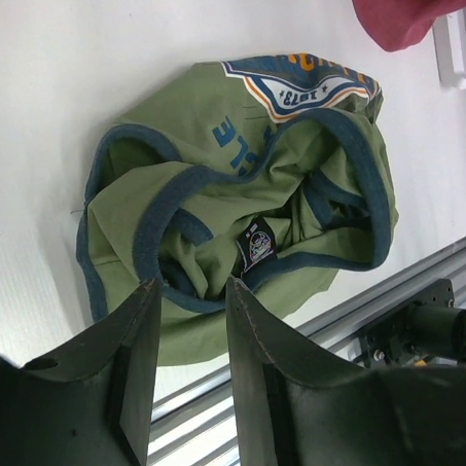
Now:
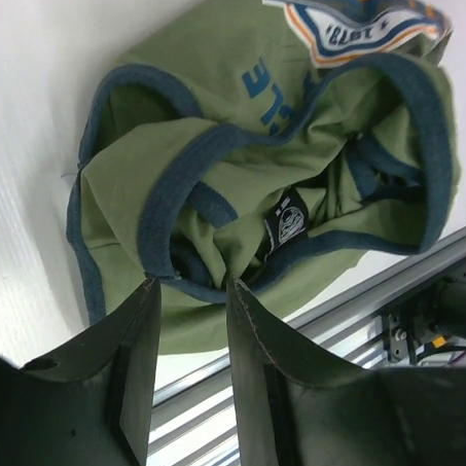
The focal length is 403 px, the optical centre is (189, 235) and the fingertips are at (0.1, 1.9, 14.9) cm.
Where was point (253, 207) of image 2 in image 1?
[225, 229]
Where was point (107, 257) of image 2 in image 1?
[109, 272]
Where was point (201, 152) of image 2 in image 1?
[180, 186]
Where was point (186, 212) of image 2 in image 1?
[172, 234]
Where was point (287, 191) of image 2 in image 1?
[255, 219]
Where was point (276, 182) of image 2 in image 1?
[244, 210]
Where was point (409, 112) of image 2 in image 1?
[345, 152]
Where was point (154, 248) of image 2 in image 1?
[146, 258]
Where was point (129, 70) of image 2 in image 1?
[123, 128]
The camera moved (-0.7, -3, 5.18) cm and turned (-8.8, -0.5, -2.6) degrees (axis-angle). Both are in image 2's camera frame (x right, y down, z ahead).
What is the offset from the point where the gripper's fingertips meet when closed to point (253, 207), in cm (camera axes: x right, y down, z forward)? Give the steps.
Match in image 1: (225, 229)
Lens distortion: small
Corrected for the turn = (225, 229) rotated by (8.8, 0.5, 2.6) degrees = (231, 168)
Disparity in y = 168 - 207 = -39 px
Pixels from centre = 168 - 235 = -67 px
Depth = (focal length × move down - pixels from centre × move ahead) / disparity = (403 × (-3) - (-67) × 5.18) / (-39) = (-1209 - (-347.06)) / (-39) = -861.94 / (-39) = 22.1 cm
Right of the camera = (x - centre x) × depth / focal length = (253 - 189) × 22.1 / 403 = 3.5 cm
Down from the camera = (y - centre y) × depth / focal length = (207 - 235) × 22.1 / 403 = -1.5 cm
Offset = (right, down, depth) - fingertips = (3.5, -1.5, 22.1) - (0.1, 1.9, 14.9) = (3.4, -3.4, 7.2) cm
Would closing now pinch that exact spot? no
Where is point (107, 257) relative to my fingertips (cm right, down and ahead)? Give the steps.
Match in image 1: (109, 272)
Lens distortion: small
Corrected for the turn = (109, 272) rotated by (8.8, 0.5, 2.6) degrees = (113, 206)
Disparity in y = 206 - 257 = -51 px
Pixels from centre = 206 - 235 = -29 px
Depth = (focal length × move down - pixels from centre × move ahead) / disparity = (403 × (-3) - (-29) × 5.18) / (-51) = (-1209 - (-150.22)) / (-51) = -1058.78 / (-51) = 20.8 cm
Right of the camera = (x - centre x) × depth / focal length = (107 - 189) × 20.8 / 403 = -4.2 cm
Down from the camera = (y - centre y) × depth / focal length = (257 - 235) × 20.8 / 403 = 1.1 cm
Offset = (right, down, depth) - fingertips = (-4.2, 1.1, 20.8) - (0.1, 1.9, 14.9) = (-4.3, -0.8, 5.9) cm
Would closing now pinch that exact spot? no
